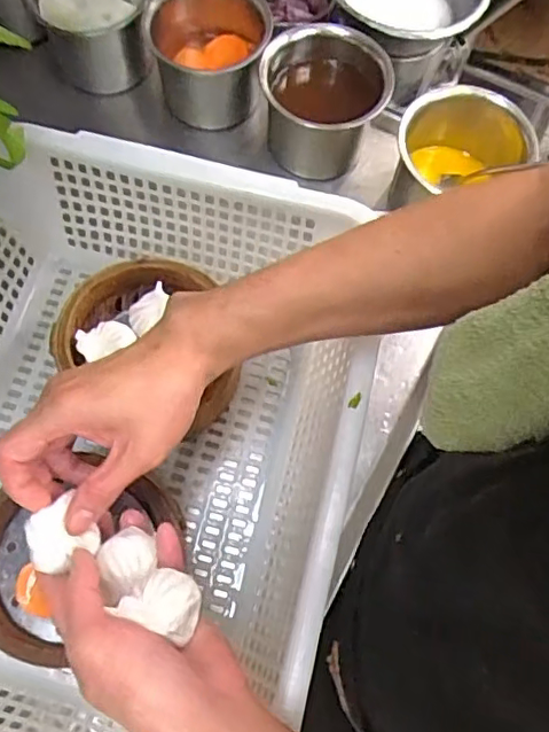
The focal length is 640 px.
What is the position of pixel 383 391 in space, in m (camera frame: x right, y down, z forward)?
(0.093, 0.022, 0.545)

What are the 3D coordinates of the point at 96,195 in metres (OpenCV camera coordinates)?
(-0.142, -0.136, 0.509)

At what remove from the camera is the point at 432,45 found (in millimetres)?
628

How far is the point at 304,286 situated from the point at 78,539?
0.20 m

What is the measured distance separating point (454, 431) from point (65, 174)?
1.206ft

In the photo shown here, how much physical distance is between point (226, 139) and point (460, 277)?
0.36 m

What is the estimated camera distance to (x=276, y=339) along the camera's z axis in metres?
0.38

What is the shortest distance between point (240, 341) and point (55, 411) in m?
0.11

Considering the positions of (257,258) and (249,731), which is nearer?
(249,731)

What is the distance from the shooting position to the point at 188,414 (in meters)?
0.37

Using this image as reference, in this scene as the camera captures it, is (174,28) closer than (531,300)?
No

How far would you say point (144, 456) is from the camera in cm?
36.2

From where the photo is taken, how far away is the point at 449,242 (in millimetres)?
350

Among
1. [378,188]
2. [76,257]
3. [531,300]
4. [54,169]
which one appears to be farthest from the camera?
[378,188]

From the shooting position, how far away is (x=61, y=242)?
0.55m

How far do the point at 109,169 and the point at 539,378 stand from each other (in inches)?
14.35

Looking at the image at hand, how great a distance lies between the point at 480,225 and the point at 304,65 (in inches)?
12.45

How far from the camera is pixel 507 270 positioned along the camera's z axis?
35.2cm

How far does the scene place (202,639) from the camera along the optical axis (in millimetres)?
343

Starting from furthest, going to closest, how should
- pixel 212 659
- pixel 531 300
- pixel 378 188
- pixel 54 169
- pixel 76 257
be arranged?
pixel 378 188 > pixel 76 257 > pixel 54 169 > pixel 212 659 > pixel 531 300

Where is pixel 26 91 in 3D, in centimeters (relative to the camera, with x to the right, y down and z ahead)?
(-24.1, -26.8, 62.1)

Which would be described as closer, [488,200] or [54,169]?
[488,200]

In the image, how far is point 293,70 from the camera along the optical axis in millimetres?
580
